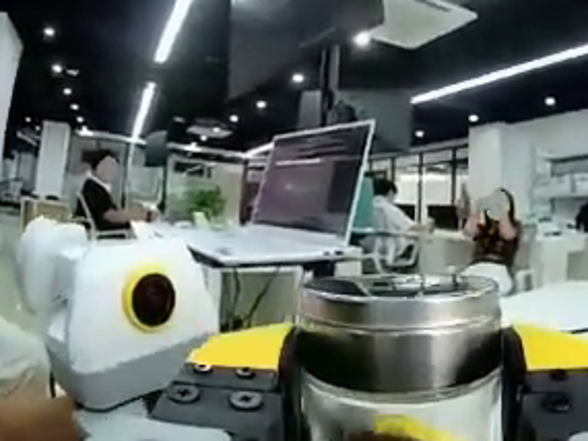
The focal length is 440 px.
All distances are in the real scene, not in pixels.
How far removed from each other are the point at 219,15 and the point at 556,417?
4.456 meters

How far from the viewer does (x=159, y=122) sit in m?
6.466

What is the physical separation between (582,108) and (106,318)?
5.790 m

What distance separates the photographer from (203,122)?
20.268 ft

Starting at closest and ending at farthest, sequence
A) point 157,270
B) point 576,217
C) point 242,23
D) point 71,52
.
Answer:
point 157,270, point 242,23, point 576,217, point 71,52

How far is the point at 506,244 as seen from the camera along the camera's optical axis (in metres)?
2.601

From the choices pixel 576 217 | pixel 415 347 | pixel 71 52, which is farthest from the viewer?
pixel 71 52

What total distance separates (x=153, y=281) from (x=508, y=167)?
572.4 cm

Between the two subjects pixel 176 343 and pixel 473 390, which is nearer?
pixel 473 390

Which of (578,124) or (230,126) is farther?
(230,126)

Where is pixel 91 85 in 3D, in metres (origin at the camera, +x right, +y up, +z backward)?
(-3.170, 1.826, -5.914)

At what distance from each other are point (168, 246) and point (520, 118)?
6.168m

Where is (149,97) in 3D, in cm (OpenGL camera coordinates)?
(-218.1, 166.7, -599.4)

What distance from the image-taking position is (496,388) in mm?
94

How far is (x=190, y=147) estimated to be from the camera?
6.378 metres

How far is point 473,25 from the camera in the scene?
11.695 ft

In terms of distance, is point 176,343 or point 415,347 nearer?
point 415,347

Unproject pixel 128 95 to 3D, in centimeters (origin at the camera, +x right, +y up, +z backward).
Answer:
(-257.4, 172.5, -610.4)

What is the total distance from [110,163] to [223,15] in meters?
1.814

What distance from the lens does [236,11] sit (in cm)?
107.8

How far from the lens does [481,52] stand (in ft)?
13.440

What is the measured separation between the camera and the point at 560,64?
4058 mm

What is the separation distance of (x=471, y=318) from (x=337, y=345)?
1.19 inches
